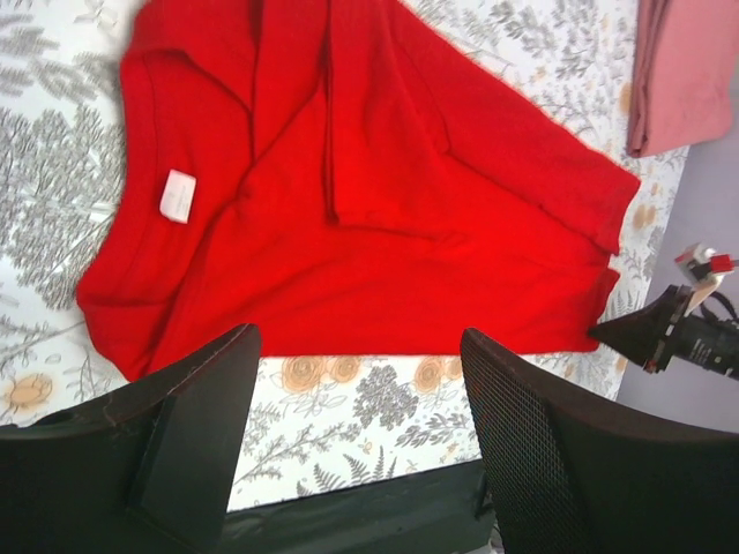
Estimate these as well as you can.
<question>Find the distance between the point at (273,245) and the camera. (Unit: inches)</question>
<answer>11.9 in, roughly.</answer>
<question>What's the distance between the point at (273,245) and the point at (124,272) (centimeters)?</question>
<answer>The distance is about 9.1 cm.</answer>
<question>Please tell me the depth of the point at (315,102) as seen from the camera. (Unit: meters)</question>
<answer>It's about 0.294 m away.</answer>
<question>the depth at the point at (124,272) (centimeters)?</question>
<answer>I'd estimate 25.4 cm.</answer>
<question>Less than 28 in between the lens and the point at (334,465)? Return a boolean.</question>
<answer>true</answer>
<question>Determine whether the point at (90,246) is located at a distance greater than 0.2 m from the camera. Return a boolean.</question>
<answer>true</answer>
